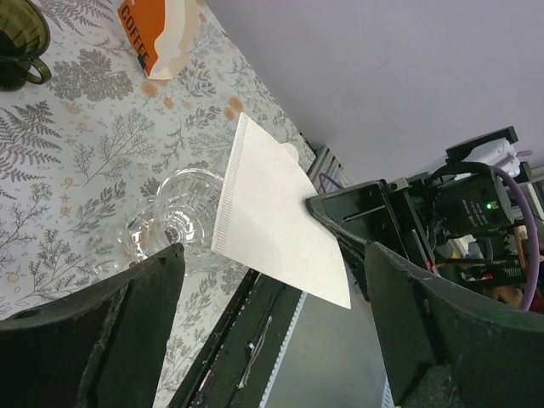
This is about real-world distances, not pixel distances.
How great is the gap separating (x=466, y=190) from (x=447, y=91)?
543 mm

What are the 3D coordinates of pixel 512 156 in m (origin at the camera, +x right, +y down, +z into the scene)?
(0.348, -0.071, 0.488)

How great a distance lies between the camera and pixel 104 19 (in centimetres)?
55.2

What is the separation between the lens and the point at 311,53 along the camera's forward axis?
0.805 m

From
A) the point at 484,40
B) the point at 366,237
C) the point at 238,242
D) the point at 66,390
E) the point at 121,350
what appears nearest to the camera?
the point at 66,390

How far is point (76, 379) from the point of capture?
0.070m

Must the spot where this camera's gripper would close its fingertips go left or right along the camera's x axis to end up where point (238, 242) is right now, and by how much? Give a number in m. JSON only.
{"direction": "left", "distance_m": 0.021}

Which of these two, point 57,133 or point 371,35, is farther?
point 371,35

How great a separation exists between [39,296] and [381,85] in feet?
2.538

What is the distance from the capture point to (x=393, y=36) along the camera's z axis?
2.357 feet

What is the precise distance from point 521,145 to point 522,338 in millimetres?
904

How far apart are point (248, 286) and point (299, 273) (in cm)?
40.8

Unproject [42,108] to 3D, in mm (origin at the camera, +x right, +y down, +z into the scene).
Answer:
(-315, -129, 441)

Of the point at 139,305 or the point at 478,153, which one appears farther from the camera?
the point at 478,153

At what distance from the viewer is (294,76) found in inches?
33.68

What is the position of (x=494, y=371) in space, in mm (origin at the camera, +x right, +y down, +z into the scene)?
(40, 31, 61)

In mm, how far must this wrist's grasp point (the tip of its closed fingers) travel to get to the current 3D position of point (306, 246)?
86

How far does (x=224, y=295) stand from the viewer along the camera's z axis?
0.561m

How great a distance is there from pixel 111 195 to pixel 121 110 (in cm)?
14.8

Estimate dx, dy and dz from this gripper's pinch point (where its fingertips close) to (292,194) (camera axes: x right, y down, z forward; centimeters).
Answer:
(1.3, -2.7, 9.1)

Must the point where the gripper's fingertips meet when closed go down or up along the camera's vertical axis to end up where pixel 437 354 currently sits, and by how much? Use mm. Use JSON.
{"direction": "down", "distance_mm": 18}

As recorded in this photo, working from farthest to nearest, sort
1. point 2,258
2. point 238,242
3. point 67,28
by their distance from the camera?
point 67,28
point 2,258
point 238,242

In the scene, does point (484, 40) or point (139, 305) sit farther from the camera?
point (484, 40)

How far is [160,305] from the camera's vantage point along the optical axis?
118 millimetres

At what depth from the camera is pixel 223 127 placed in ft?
2.227

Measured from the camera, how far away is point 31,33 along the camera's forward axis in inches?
15.61
